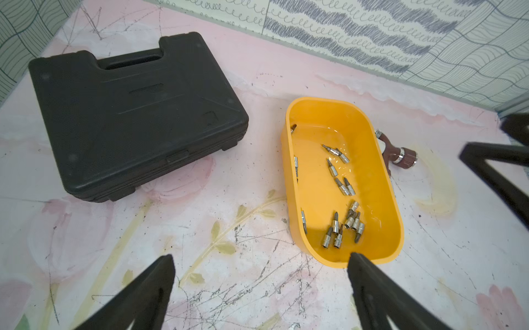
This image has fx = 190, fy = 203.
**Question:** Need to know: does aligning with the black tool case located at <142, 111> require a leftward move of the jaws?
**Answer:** yep

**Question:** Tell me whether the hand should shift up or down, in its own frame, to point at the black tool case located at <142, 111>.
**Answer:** up

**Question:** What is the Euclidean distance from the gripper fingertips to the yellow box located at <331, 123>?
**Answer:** 331 millimeters

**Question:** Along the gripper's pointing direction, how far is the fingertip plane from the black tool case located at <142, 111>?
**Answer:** 179 millimeters

